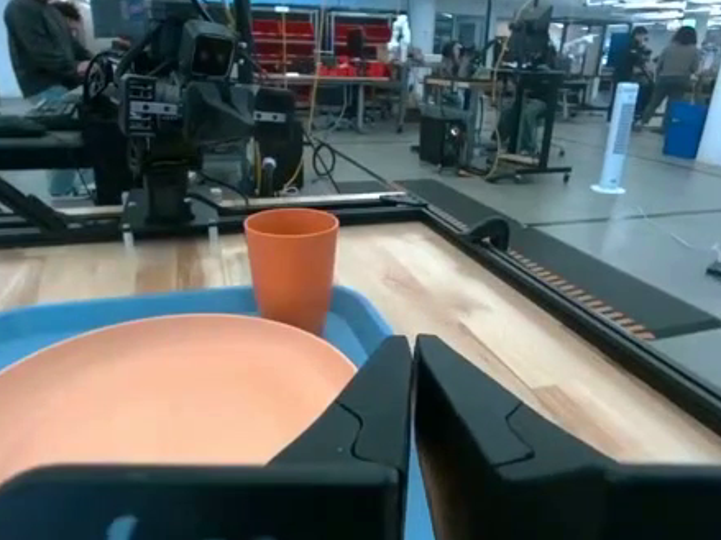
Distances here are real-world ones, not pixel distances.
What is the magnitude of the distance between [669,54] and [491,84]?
1882mm

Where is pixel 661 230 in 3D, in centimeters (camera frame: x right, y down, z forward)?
(194.3, -25.4, 344.5)

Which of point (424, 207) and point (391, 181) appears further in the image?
point (391, 181)

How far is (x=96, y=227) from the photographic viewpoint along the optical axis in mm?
676

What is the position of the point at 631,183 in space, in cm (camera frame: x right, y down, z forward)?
(237.7, -76.3, 467.6)

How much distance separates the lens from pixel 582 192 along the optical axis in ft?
14.116

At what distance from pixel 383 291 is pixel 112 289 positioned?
284 mm

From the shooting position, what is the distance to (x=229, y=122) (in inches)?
20.28

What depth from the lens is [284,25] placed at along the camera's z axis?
15.869 ft

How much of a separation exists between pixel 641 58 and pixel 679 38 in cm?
35.0

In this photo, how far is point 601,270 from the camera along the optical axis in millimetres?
2821

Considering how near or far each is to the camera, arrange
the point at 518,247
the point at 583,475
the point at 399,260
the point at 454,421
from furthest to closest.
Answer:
the point at 518,247, the point at 399,260, the point at 454,421, the point at 583,475

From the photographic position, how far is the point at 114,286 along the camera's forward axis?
0.563 m

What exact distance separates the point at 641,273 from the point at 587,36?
3.145m

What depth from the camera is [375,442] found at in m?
0.063

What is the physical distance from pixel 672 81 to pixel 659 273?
320.4 cm

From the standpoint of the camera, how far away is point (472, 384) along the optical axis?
80 mm

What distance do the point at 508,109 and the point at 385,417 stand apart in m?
4.946

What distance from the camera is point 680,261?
2.965 meters

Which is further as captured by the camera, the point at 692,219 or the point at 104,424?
the point at 692,219

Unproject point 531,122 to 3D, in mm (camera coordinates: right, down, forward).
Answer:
(1488, -1288, 4654)

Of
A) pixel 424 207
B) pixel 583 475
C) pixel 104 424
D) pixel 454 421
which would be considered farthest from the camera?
pixel 424 207

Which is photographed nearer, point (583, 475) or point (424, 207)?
point (583, 475)
